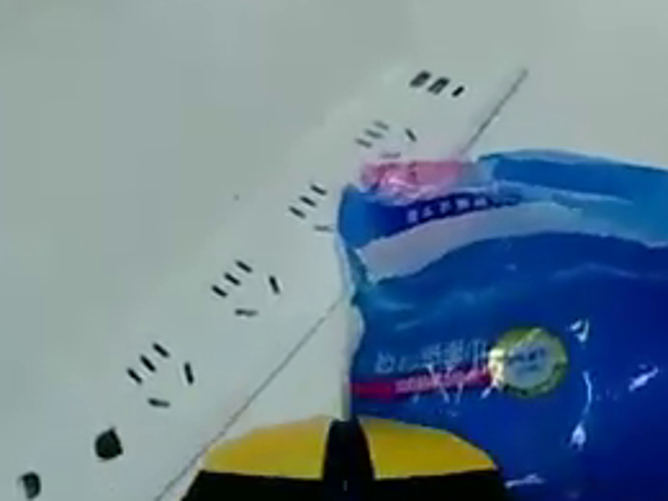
How far away from the viewer does the surface at (229, 358) sit?
about 17.2 cm
Is the surface at (255, 271) set back farther from the camera than the surface at (648, 14)? True or false?
false
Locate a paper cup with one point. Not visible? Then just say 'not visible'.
not visible
